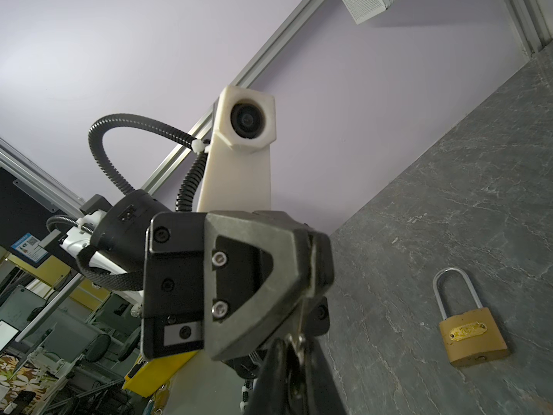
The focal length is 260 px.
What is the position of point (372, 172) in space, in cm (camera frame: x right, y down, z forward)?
(24.5, -8.3, 64.0)

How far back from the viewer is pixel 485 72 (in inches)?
21.92

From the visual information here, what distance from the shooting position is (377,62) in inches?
21.94

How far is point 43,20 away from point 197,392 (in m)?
0.817

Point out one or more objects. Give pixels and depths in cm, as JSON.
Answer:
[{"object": "brass padlock", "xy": [473, 337], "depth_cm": 26.1}, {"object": "small silvery key", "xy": [296, 342], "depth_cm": 9.0}]

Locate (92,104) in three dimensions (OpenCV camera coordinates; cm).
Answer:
(-40.7, -21.5, 60.6)

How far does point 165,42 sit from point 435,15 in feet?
1.882

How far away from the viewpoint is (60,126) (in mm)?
625

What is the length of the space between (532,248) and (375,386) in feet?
0.800

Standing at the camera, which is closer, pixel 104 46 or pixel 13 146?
pixel 104 46

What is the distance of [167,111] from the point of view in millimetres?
605

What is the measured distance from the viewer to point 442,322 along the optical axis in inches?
11.68

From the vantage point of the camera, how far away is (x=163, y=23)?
0.545 meters

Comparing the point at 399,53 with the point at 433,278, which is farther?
the point at 399,53

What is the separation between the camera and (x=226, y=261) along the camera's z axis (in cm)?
12.8

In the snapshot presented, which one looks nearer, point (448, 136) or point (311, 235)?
point (311, 235)

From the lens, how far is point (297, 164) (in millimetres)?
640

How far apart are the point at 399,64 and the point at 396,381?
571mm
